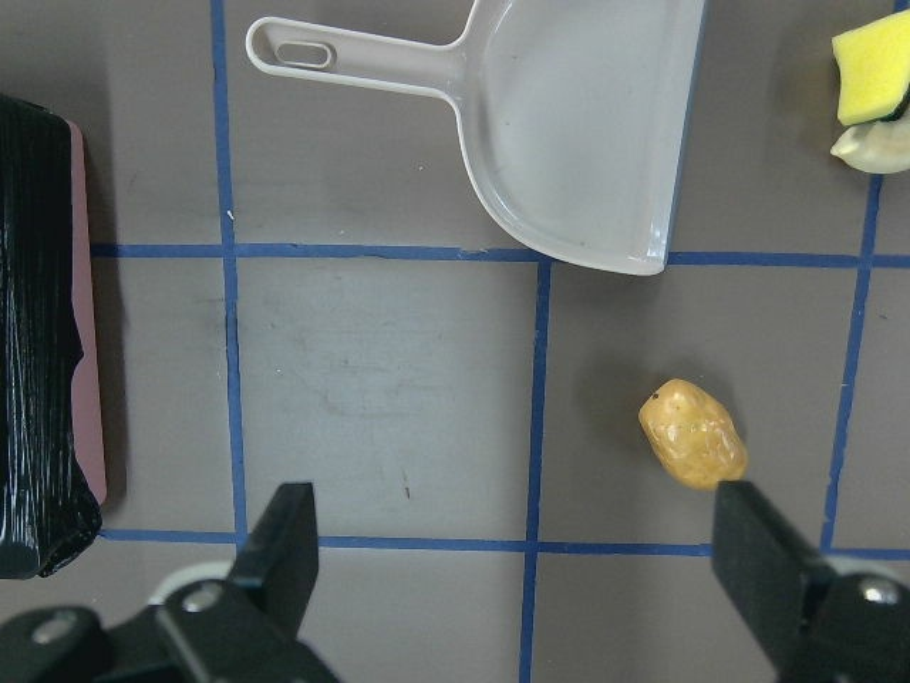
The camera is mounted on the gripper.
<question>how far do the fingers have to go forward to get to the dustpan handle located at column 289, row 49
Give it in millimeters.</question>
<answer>Around 273 millimeters.</answer>
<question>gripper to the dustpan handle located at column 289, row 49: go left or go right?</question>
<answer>Left.</answer>
